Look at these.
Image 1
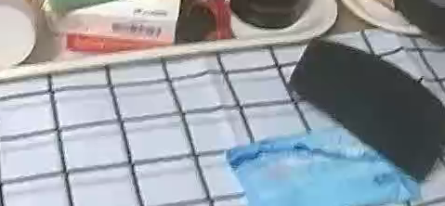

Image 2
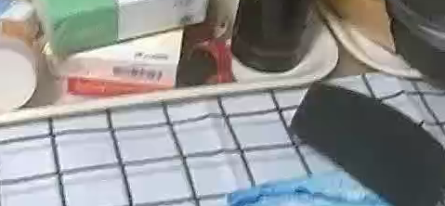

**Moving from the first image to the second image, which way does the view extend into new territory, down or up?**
up

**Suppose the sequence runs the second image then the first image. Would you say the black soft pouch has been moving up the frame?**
yes

